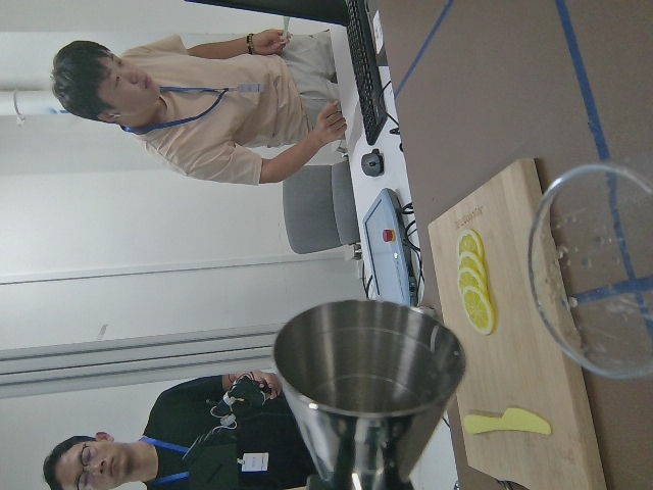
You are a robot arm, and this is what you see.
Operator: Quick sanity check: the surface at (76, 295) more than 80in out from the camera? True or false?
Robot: True.
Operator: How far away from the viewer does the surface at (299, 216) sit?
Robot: Roughly 223.4cm from the viewpoint.
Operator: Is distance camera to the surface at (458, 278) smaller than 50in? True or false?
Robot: True.
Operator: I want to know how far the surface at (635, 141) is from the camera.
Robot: 35.4cm from the camera.
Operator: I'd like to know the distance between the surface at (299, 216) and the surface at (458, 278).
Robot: Roughly 168.6cm.
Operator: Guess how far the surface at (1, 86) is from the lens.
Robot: Roughly 238.7cm.
